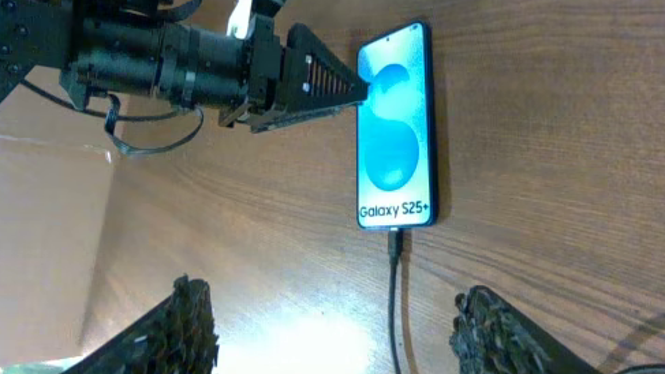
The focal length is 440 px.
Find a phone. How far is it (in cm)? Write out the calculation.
Location: (395, 113)
Opposite edges: (391, 31), (398, 229)
Size in the image = sqrt((398 - 391)**2 + (229 - 31)**2) = 198 px
Actual size ~ 16.1 cm
Distance = focal length * actual size / size in the image = 440 * 16.1 / 198 = 35.8 cm
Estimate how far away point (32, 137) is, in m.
0.81
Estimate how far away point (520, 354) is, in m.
0.07
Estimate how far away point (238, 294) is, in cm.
48.7
